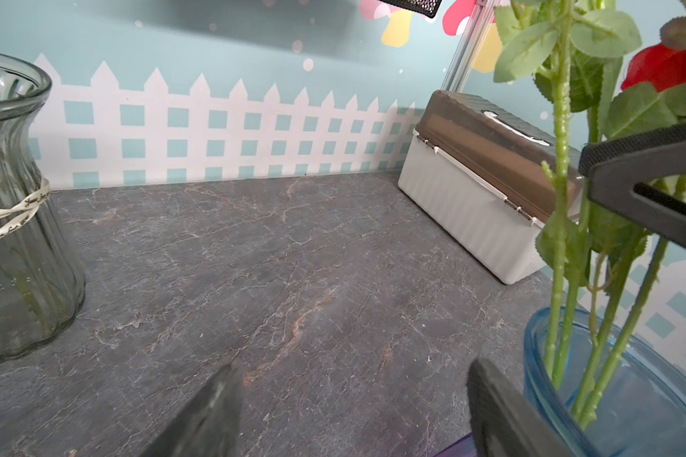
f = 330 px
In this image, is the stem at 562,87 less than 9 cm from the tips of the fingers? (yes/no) no
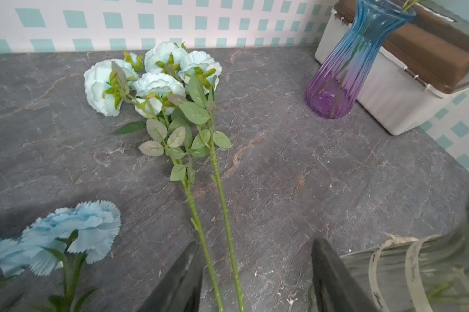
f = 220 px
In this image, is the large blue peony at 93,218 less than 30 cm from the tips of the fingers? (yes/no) yes
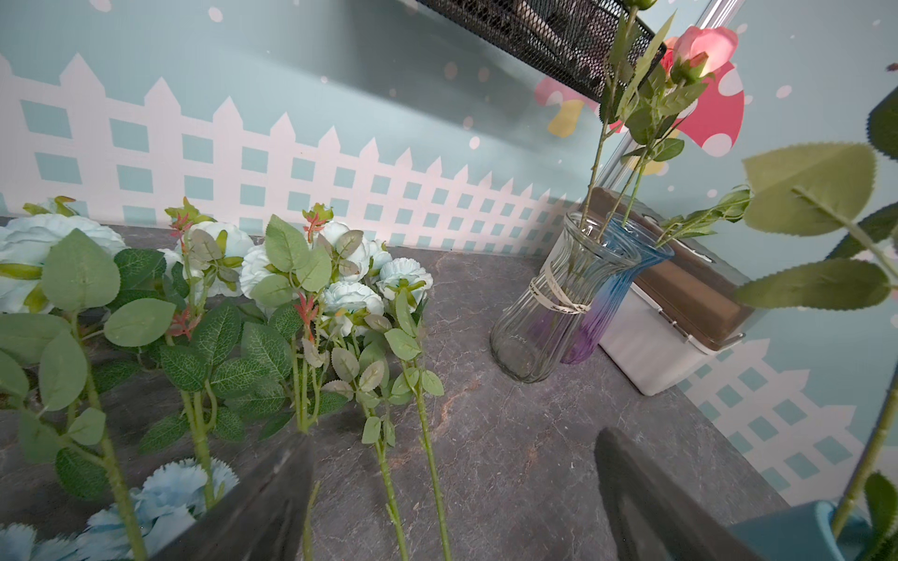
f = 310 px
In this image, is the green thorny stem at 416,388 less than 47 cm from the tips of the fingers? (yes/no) yes
